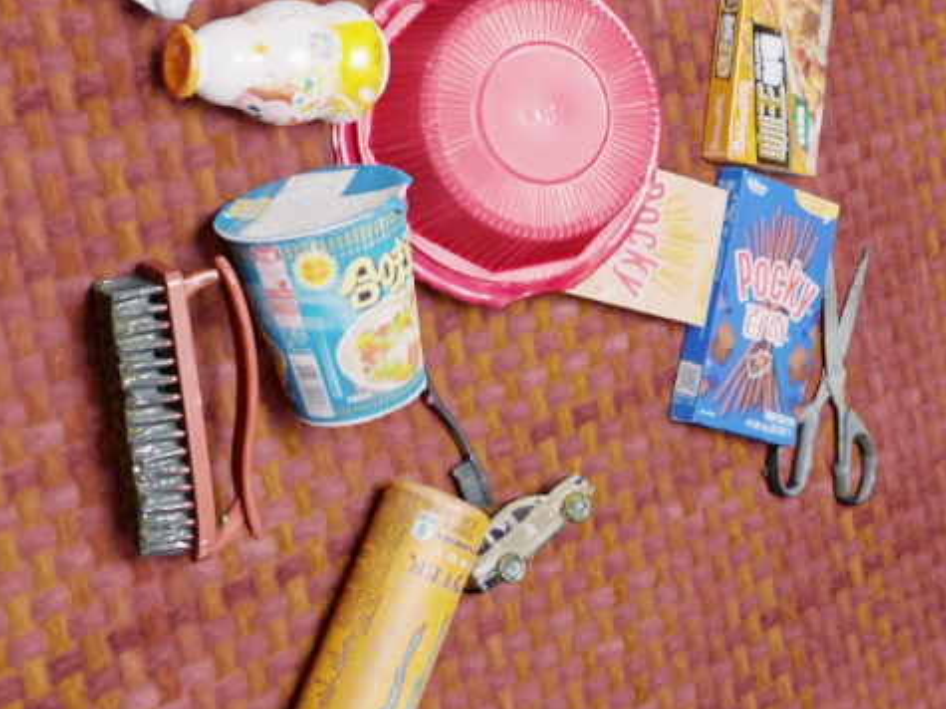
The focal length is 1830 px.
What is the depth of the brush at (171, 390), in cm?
87.7
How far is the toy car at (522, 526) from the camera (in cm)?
100.5
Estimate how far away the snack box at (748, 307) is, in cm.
112.2
